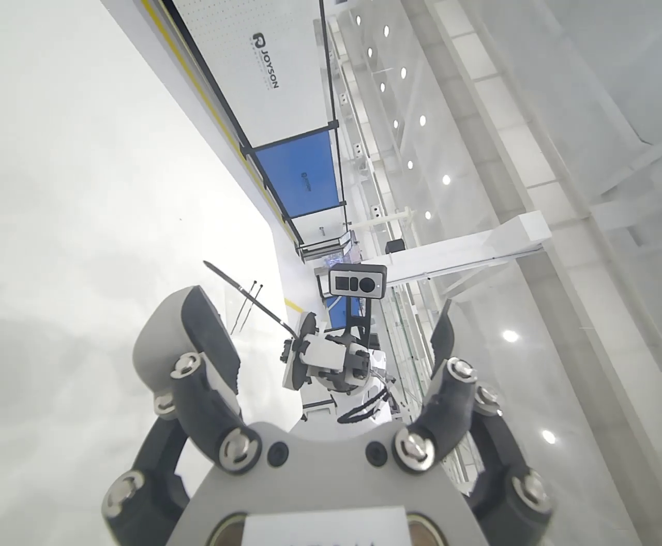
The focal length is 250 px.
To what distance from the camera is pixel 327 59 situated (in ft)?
5.927

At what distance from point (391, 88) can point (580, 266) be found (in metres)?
5.079

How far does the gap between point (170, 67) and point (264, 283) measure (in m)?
1.735

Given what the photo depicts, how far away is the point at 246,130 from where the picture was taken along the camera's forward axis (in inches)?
85.91

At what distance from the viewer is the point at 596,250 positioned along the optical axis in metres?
2.544

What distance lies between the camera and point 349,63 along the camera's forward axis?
5.443 metres

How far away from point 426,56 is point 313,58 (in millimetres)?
3978

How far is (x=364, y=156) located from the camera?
18.151 feet

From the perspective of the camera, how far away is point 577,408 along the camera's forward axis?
9.010ft

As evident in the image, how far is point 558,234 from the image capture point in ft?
8.756

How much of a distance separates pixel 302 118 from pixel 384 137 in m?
4.394

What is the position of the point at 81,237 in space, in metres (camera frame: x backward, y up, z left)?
(-0.188, 0.042, 0.203)

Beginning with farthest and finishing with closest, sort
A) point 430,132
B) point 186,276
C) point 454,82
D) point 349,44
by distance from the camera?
point 349,44 > point 430,132 > point 454,82 > point 186,276

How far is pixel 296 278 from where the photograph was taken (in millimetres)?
3356

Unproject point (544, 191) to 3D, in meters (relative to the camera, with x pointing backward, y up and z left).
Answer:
(-2.835, 1.217, -2.665)

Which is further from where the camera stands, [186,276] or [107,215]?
[186,276]

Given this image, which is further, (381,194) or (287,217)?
(381,194)
